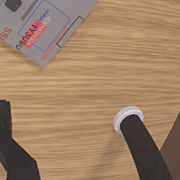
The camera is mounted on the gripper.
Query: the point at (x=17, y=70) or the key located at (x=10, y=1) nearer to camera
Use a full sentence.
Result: Looking at the point at (x=17, y=70) and the key located at (x=10, y=1), what sits nearer the lens is the key located at (x=10, y=1).
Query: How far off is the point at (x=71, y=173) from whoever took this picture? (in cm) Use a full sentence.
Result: Measured from the camera, the point at (x=71, y=173) is 65.6 centimeters away.
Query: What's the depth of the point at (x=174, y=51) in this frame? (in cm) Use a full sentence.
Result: From the lens, the point at (x=174, y=51) is about 50.0 centimeters away.
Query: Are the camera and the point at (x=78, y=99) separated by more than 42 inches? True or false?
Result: false
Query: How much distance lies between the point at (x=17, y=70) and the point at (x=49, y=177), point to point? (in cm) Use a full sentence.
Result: Going straight from the point at (x=17, y=70) to the point at (x=49, y=177) covers 42.2 centimeters.
